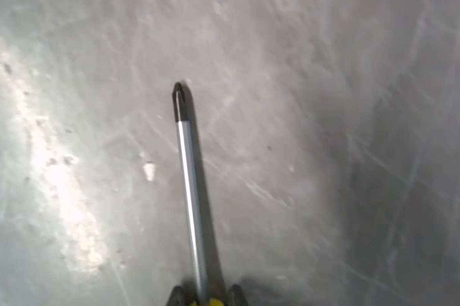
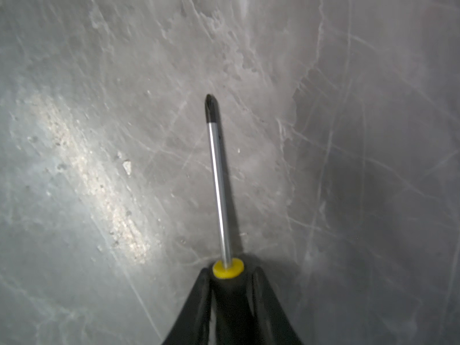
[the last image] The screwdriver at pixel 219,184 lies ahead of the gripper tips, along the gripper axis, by 17 mm.
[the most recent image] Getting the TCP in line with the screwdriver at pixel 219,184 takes 2 mm left and 39 mm up.
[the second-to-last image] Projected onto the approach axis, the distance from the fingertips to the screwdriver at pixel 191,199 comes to 13 mm.
